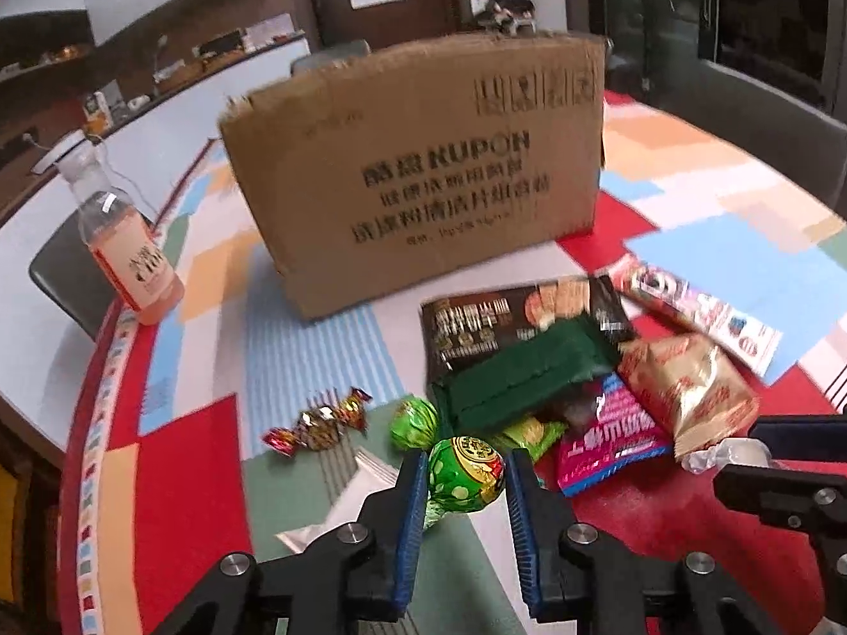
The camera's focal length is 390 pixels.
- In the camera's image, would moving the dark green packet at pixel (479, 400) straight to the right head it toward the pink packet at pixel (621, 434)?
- yes
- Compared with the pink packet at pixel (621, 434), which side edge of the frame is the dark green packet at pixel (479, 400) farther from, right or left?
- right
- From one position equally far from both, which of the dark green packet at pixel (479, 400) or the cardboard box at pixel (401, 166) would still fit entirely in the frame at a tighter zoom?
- the dark green packet
